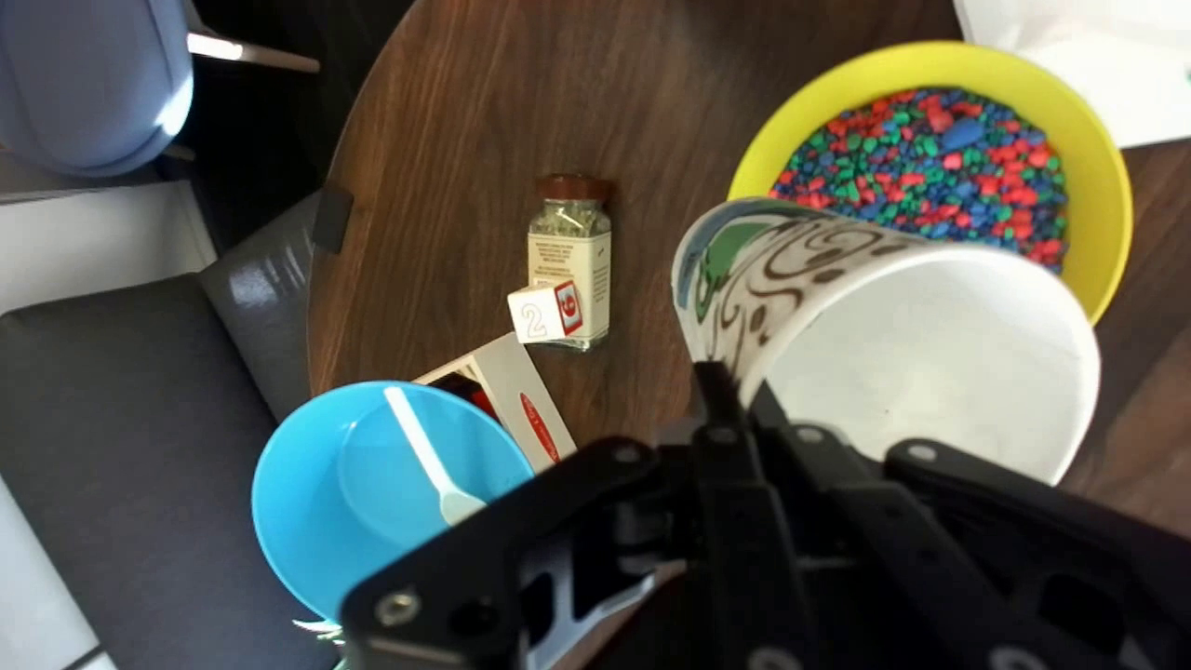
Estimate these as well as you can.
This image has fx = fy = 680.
Which direction, right or left, gets the number block at pixel (543, 305) over to the yellow bowl at pixel (924, 63)?
right
The cup is fixed. To meet it, should the yellow bowl at pixel (924, 63) go farther from the camera or closer to the camera? Reply with one of those two words.
closer
Answer down or up: on screen, which way is the yellow bowl at pixel (924, 63) from the spice jar?
up
With the number block at pixel (543, 305) as reference, answer right or left: where is the cup in the image?
right
Someone wants to drag the cup to the spice jar. Do they drag it right or left in the picture?
left
